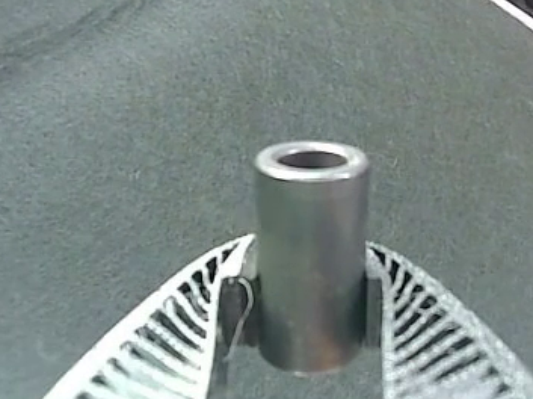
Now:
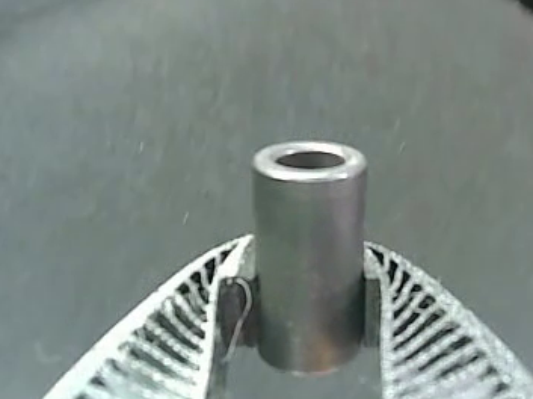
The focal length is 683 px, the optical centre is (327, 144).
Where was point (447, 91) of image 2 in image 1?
[442, 100]
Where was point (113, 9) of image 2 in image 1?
[110, 40]
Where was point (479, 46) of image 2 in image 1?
[473, 52]
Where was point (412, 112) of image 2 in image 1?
[407, 124]
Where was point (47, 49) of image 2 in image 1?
[46, 84]
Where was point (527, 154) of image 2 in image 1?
[523, 160]
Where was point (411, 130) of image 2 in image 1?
[405, 142]
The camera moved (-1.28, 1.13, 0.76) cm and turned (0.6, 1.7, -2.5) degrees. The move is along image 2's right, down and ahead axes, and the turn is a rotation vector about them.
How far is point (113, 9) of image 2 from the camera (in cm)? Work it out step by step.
Match in image 1: (110, 40)
Lens distortion: small
Corrected for the turn = (110, 40) rotated by (-0.6, -1.7, 2.5) degrees = (92, 36)
Shift in y = 36 - 9 = 27 px
Pixels from centre = 36 - 144 = -108 px
Depth = (focal length * move down - pixels from centre * move ahead) / shift = (683 * 1.13 - (-108) * 0.76) / 27 = (771.79 - (-82.08)) / 27 = 853.87 / 27 = 31.6 cm
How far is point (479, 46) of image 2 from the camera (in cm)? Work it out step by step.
Match in image 1: (473, 52)
Lens distortion: small
Corrected for the turn = (473, 52) rotated by (-0.6, -1.7, 2.5) degrees = (455, 66)
Shift in x = 455 - 479 = -24 px
Pixels from centre = 455 - 327 = 128 px
Depth = (focal length * move right - pixels from centre * move ahead) / shift = (683 * (-1.28) - 128 * 0.76) / (-24) = (-874.24 - 97.28) / (-24) = -971.52 / (-24) = 40.5 cm
